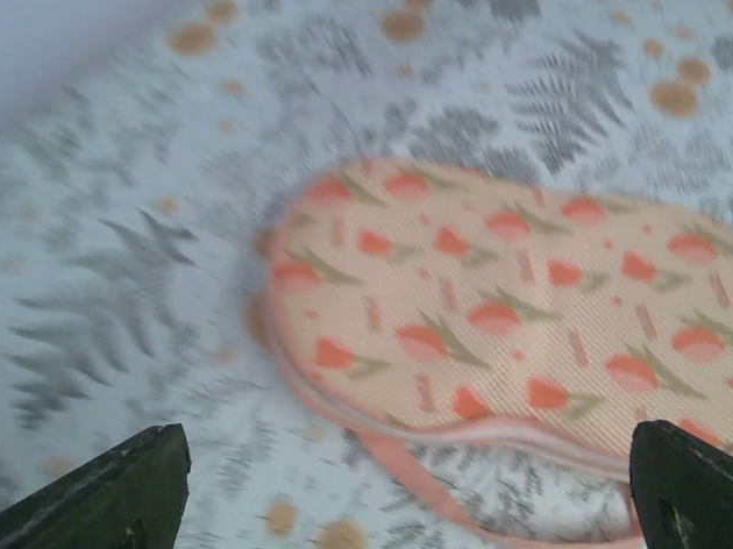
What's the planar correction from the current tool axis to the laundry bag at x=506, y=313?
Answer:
Move 6.1 centimeters to the right and 8.1 centimeters down.
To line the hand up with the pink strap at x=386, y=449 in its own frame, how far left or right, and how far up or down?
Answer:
Aligning the claw with the pink strap at x=386, y=449 in the tool frame takes 1.0 centimeters to the left and 15.0 centimeters down.
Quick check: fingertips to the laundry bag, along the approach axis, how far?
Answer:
Around 19.2 centimeters to go.
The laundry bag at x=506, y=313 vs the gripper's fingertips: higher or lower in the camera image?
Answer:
The laundry bag at x=506, y=313 is higher in the camera image.
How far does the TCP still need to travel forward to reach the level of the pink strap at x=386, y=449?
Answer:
It's 15.2 centimeters.
